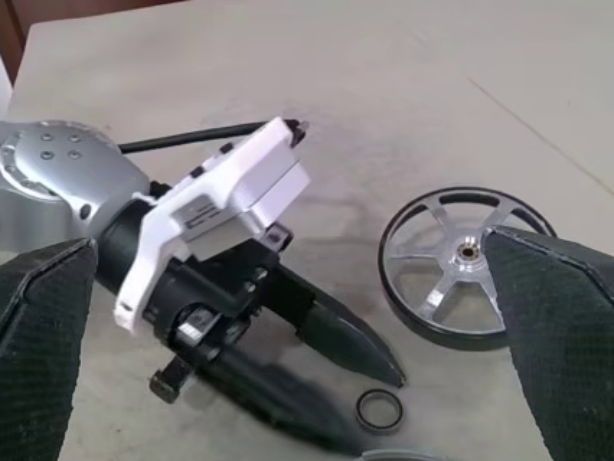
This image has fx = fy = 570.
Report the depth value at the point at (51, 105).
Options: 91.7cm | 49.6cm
49.6cm

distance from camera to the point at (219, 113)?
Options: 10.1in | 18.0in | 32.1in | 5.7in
18.0in

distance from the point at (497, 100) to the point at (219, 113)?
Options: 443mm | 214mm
214mm

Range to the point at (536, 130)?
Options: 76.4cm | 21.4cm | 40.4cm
40.4cm

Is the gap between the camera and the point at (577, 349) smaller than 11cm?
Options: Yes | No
Yes

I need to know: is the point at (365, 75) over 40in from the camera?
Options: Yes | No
No

